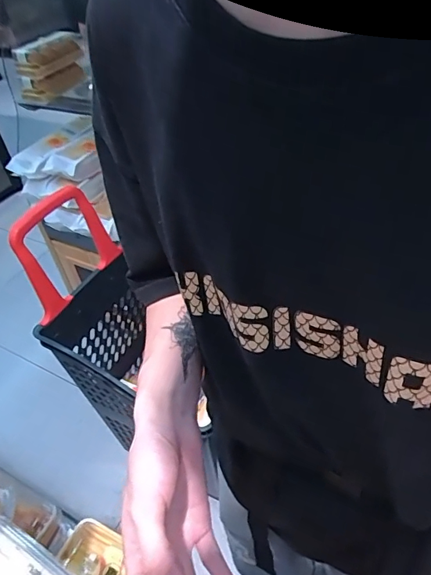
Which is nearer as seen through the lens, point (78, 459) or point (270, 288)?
point (270, 288)

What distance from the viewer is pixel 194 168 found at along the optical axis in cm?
26.0

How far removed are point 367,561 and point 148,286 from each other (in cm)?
32.0

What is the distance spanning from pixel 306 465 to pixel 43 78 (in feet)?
3.87

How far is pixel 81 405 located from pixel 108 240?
93.0 cm

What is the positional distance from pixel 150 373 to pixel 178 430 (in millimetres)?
56

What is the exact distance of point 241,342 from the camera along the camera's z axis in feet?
0.98

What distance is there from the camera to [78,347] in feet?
3.59

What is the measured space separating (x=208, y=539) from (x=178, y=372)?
0.12 metres

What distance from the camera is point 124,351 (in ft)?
4.07

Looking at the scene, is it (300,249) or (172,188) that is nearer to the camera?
(300,249)

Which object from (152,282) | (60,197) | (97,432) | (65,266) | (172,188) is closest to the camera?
(172,188)

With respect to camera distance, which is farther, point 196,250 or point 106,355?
point 106,355

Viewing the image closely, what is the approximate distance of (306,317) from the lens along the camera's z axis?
26.7cm

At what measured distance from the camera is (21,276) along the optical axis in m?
2.15

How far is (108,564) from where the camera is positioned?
1.893 feet

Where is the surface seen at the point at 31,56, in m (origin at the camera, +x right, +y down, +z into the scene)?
(-0.480, -0.605, 1.159)

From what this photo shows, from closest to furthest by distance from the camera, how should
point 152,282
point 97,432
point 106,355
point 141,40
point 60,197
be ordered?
point 141,40 < point 152,282 < point 60,197 < point 106,355 < point 97,432

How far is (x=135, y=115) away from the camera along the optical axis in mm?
280

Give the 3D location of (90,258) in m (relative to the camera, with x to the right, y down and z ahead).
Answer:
(-0.404, -0.095, 1.440)

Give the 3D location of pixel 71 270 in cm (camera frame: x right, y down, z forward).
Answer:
(-49.5, -5.7, 152.6)

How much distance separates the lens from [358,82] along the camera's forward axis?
20.6 centimetres

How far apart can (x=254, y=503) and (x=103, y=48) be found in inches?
17.84
